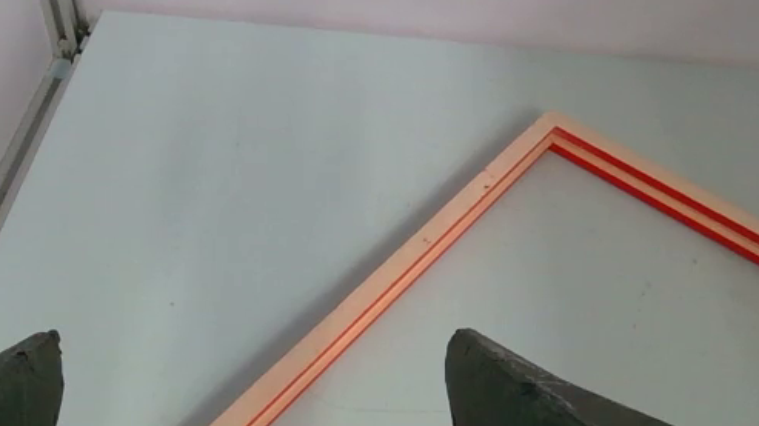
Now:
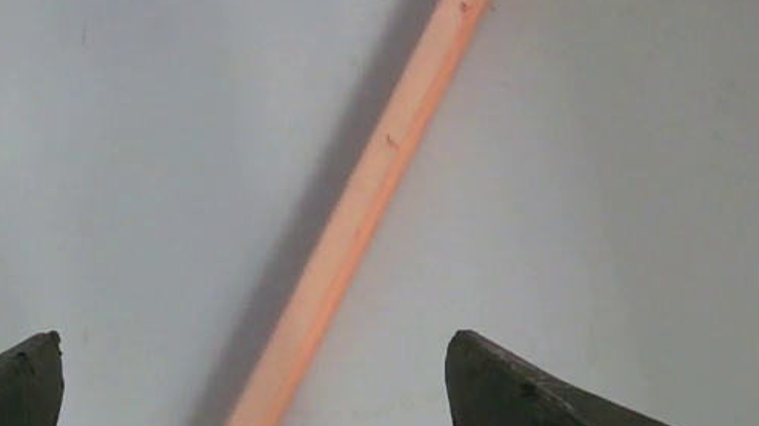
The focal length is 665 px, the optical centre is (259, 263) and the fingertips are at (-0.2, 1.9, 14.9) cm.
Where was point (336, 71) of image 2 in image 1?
[396, 203]
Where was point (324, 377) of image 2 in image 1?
[336, 378]
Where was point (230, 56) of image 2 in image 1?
[329, 175]
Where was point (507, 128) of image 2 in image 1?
[502, 264]
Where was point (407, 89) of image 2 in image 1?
[443, 216]
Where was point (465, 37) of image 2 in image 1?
[484, 206]
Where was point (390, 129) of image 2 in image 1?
[427, 234]
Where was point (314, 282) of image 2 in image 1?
[349, 306]
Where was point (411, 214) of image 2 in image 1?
[426, 294]
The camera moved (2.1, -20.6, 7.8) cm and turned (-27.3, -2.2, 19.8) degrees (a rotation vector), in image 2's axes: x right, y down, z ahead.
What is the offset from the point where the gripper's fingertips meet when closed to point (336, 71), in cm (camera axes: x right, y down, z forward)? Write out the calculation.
Same point in image 1: (396, 203)
Lens distortion: small
Corrected for the turn = (396, 203) rotated by (27.3, 2.2, -19.8) degrees = (356, -217)
Parallax in y = -217 - 71 = -288 px
Pixels from centre = -217 - 263 = -480 px
Depth = (focal length · move down - pixels from centre · move ahead) / parallax = (665 · (-20.6) - (-480) · 7.8) / (-288) = (-13699 - (-3744)) / (-288) = -9955 / (-288) = 34.6 cm
Right of the camera = (x - centre x) · depth / focal length = (336 - 259) · 34.6 / 665 = 4.0 cm
Down from the camera = (y - centre y) · depth / focal length = (71 - 263) · 34.6 / 665 = -10.0 cm
From the fingertips = (right, down, depth) - fingertips = (4.0, -10.0, 34.6) - (-0.2, 1.9, 14.9) = (4.2, -11.9, 19.7) cm
Between the fingers? no
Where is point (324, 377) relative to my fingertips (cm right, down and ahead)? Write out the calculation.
Same point in image 1: (336, 378)
Lens distortion: small
Corrected for the turn = (336, 378) rotated by (27.3, 2.2, -19.8) degrees = (345, 20)
Parallax in y = 20 - 377 = -357 px
Pixels from centre = 20 - 263 = -243 px
Depth = (focal length · move down - pixels from centre · move ahead) / parallax = (665 · (-20.6) - (-243) · 7.8) / (-357) = (-13699 - (-1895.4)) / (-357) = -11803.6 / (-357) = 33.1 cm
Right of the camera = (x - centre x) · depth / focal length = (324 - 259) · 33.1 / 665 = 3.2 cm
Down from the camera = (y - centre y) · depth / focal length = (377 - 263) · 33.1 / 665 = 5.7 cm
From the fingertips = (right, down, depth) - fingertips = (3.2, 5.7, 33.1) - (-0.2, 1.9, 14.9) = (3.4, 3.8, 18.2) cm
Between the fingers? no
